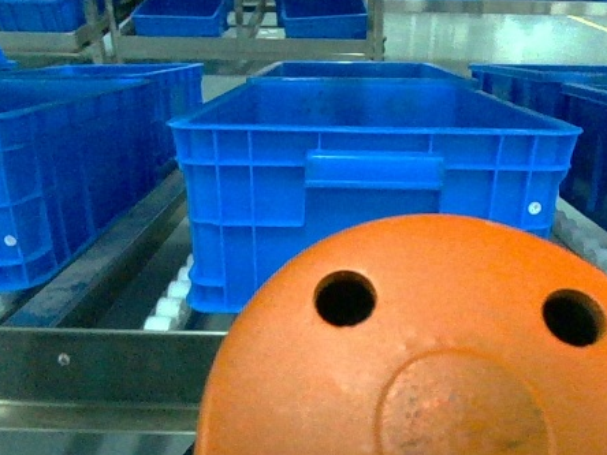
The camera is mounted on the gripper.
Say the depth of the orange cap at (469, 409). About 0.07 metres
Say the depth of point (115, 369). About 0.43 metres
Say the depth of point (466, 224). About 0.09 metres
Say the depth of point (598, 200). About 0.71 metres
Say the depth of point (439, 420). About 0.07 metres
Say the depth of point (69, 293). About 0.48 metres
